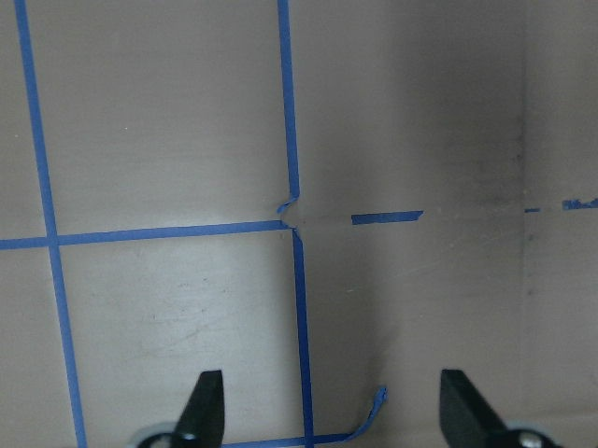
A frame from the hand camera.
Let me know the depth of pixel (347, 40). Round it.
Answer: 0.42 meters
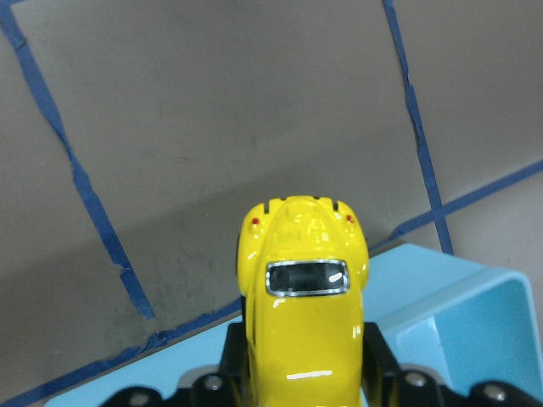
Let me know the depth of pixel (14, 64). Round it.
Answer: 0.24 meters
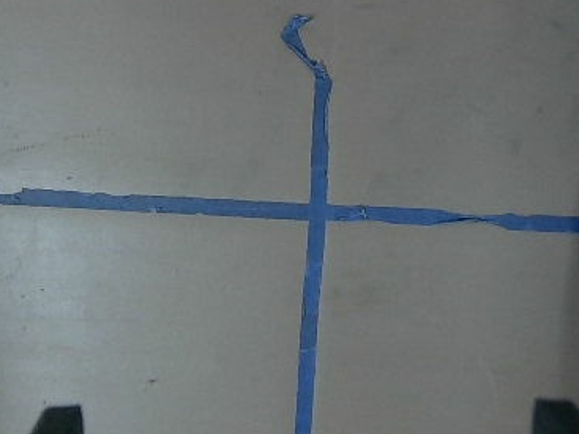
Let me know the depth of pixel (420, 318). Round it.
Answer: 0.45 meters
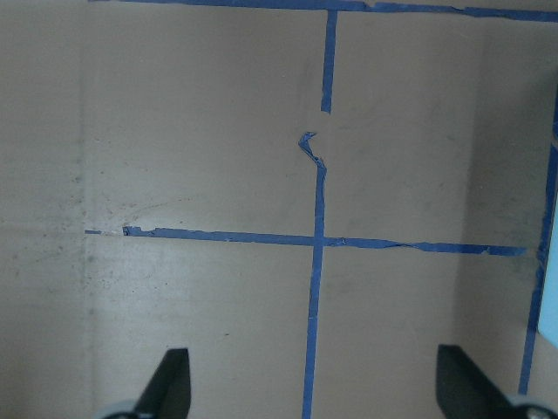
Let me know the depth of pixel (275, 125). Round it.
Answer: 0.42 meters
